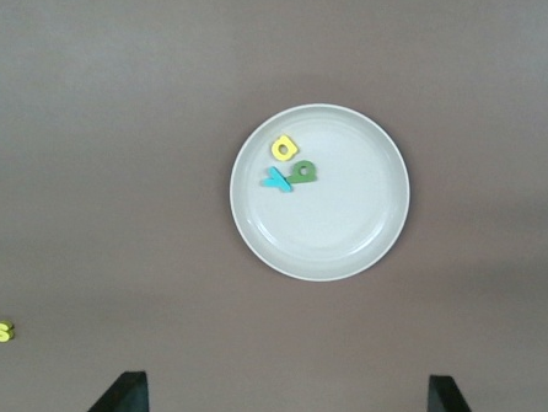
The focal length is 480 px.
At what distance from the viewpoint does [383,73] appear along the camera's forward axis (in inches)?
20.13

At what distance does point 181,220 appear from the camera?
574mm

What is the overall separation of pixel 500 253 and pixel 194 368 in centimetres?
40.3

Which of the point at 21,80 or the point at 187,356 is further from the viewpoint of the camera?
the point at 187,356

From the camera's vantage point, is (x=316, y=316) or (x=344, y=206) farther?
(x=316, y=316)

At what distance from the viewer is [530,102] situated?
1.629ft

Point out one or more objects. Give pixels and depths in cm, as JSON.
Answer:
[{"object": "olive-green letter", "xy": [304, 171], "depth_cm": 53.9}, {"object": "yellow letter", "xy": [283, 146], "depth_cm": 53.5}, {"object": "beige plate", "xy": [334, 228], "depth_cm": 54.9}]

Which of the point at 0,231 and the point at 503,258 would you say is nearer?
the point at 503,258

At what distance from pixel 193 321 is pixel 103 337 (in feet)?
0.39

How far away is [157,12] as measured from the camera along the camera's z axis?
529 mm

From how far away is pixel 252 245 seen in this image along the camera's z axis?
0.55 metres

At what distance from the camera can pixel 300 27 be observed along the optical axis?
0.51 meters

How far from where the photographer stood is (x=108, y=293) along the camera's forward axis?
1.987ft

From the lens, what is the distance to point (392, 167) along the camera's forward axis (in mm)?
514

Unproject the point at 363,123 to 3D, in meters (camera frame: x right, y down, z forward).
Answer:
(0.096, -0.088, 0.505)

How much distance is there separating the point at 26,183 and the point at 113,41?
19.8 centimetres

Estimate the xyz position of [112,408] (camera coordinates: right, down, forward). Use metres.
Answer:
(-0.043, 0.054, 0.130)

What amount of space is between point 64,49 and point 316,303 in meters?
0.41
